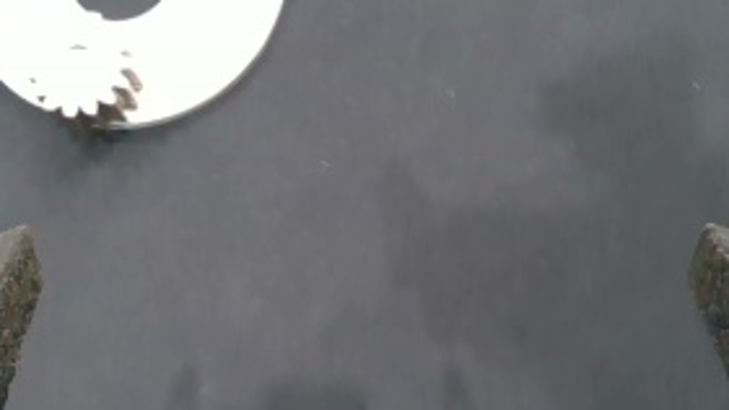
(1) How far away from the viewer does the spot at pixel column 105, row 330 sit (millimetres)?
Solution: 331
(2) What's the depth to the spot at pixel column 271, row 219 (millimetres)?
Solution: 343
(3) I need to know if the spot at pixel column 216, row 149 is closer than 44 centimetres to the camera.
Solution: Yep.
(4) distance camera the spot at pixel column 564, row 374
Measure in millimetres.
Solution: 334
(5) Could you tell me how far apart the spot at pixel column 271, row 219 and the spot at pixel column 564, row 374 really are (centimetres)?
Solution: 13.2
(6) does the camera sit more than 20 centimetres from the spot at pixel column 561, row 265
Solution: Yep.
